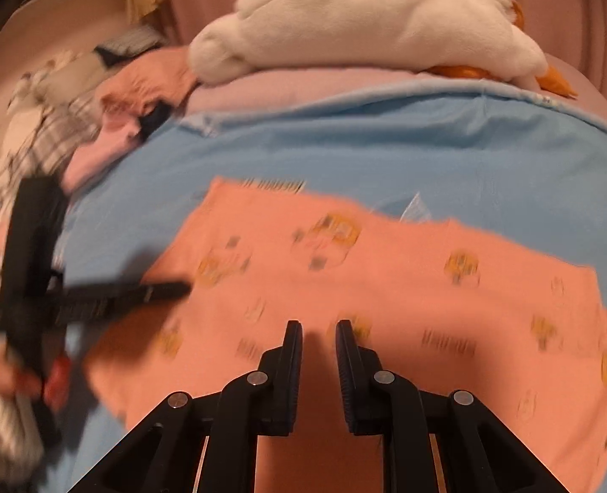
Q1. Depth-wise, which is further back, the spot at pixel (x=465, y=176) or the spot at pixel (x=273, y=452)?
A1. The spot at pixel (x=465, y=176).

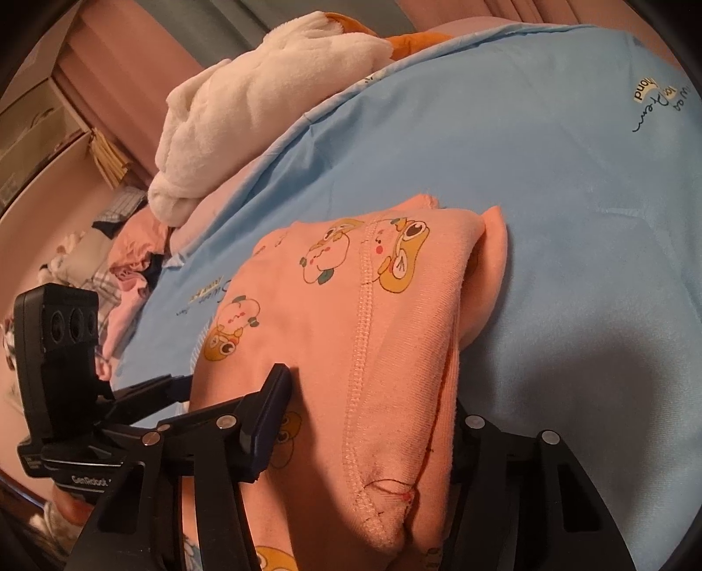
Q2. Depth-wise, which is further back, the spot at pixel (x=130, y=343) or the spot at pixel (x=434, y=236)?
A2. The spot at pixel (x=130, y=343).

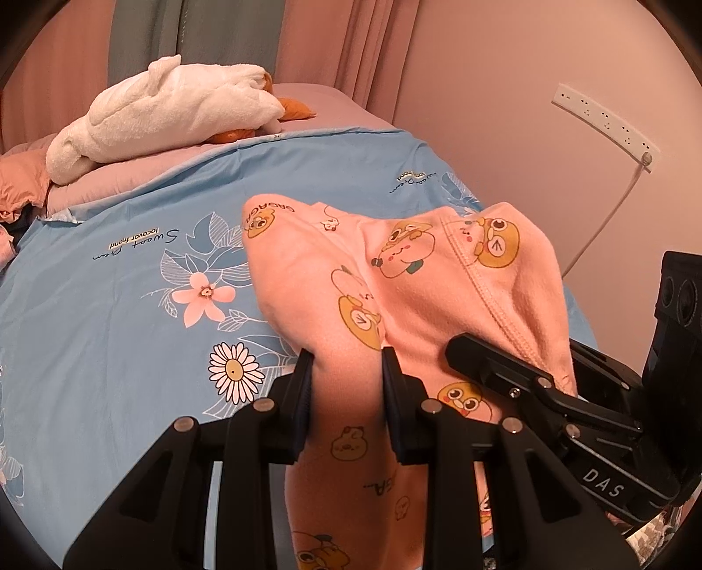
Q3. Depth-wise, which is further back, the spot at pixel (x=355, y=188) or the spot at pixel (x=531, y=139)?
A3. The spot at pixel (x=531, y=139).

